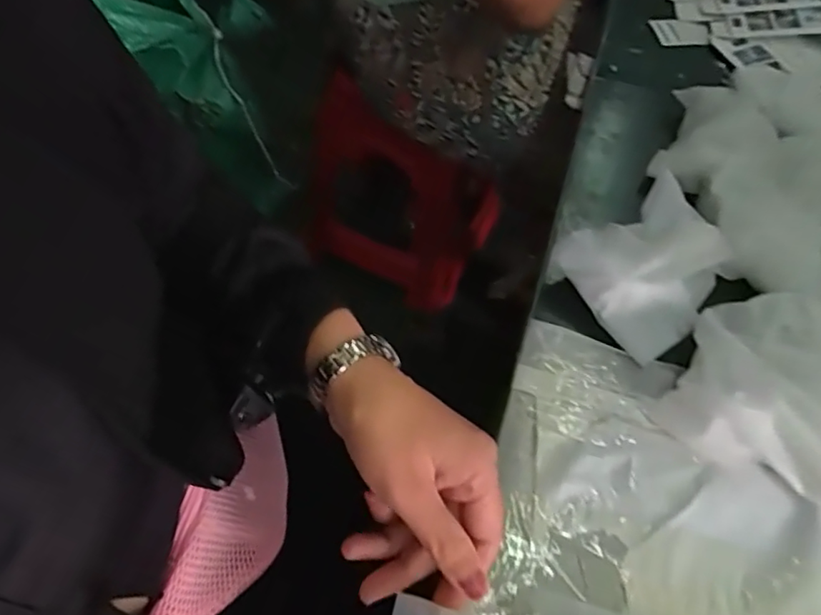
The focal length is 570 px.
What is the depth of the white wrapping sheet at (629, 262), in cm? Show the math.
Opposite edges: (571, 232), (668, 350)
Actual size ≈ 11.3 cm
Apparent size = √((668 - 571)² + (350 - 232)²) = 153 px
Distance from the camera = focal length × actual size / apparent size = 570 × 11.3 / 153 = 42.1 cm
